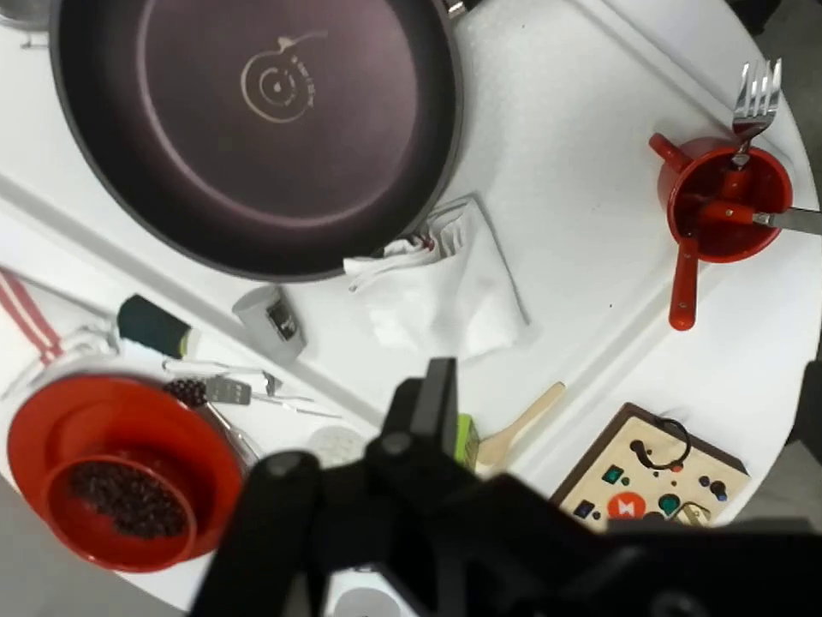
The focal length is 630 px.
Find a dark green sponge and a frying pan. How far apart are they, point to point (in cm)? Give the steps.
Dark green sponge: at (149, 326), depth ≈ 61.7 cm
Frying pan: at (259, 153), depth ≈ 55.0 cm
Gap in the image plane ≈ 20.3 cm
Depth gap = 61.7 - 55.0 = 6.7 cm
Total distance = √(gap in the image plane² + depth gap²) = √(20.3² + 6.7²) = 21.4 cm
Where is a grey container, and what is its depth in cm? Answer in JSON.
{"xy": [267, 323], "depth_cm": 58.2}
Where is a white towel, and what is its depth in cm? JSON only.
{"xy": [22, 308], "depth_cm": 60.4}
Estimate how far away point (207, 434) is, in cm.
66.7
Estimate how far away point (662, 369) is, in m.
0.61
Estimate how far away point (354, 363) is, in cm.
63.8
